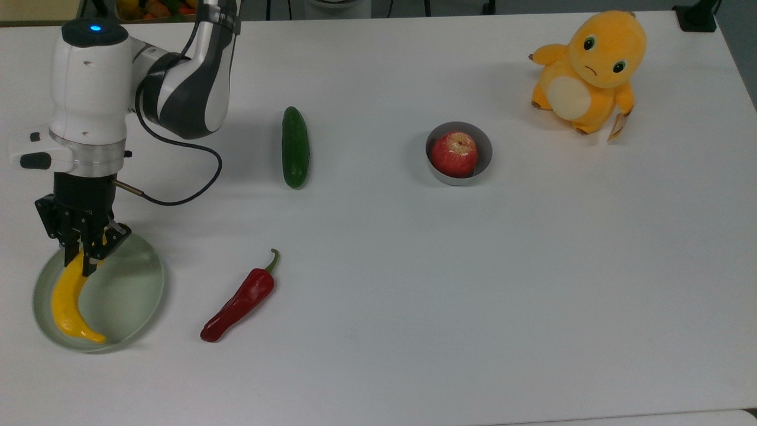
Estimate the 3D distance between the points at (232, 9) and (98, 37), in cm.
16.8
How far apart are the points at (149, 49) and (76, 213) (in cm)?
24.4
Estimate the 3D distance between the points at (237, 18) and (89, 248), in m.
0.381
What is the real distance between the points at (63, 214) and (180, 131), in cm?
19.9
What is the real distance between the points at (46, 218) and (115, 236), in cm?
10.8
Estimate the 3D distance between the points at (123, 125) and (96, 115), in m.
0.045
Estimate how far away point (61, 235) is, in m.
0.743
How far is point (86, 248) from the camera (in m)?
0.742
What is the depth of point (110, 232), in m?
0.729
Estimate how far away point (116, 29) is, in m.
0.617
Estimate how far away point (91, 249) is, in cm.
74.1
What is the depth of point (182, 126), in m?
0.683
